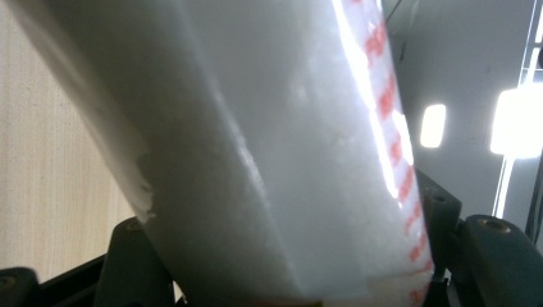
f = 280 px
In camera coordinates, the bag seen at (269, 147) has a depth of 1.9 inches.
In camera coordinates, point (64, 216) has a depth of 7.5 inches.
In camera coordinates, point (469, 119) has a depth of 55.7 inches.
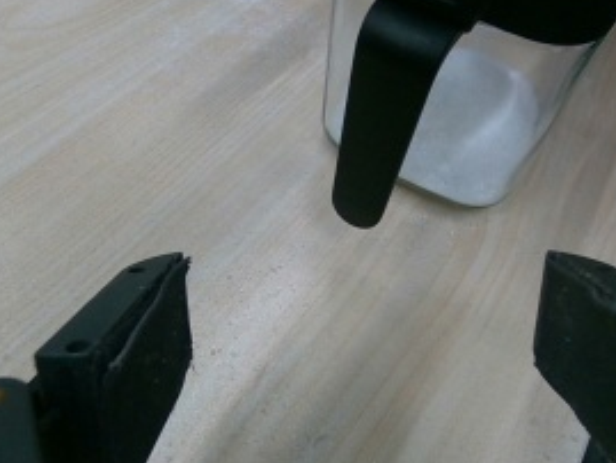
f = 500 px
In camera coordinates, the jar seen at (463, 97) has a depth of 5.4 inches.
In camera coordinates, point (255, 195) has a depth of 6.7 inches.
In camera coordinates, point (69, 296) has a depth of 5.7 inches.
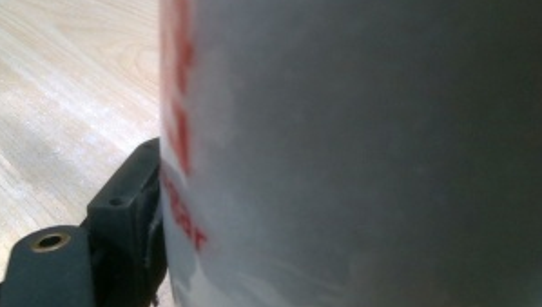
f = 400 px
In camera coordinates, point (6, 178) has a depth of 7.0 inches.
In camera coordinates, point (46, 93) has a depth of 9.0 inches.
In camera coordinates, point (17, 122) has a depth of 8.2 inches.
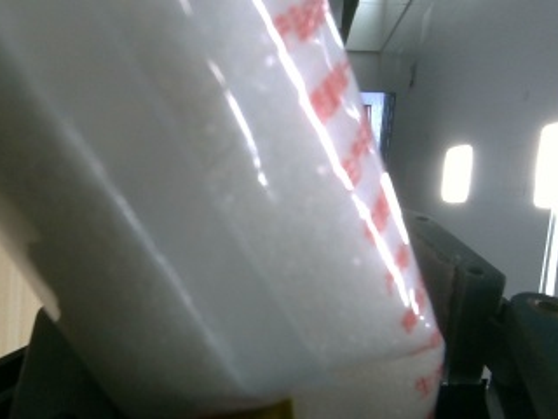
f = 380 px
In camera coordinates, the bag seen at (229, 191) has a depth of 1.8 inches.
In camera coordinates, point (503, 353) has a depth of 2.9 inches.
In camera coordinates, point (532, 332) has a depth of 2.6 inches.
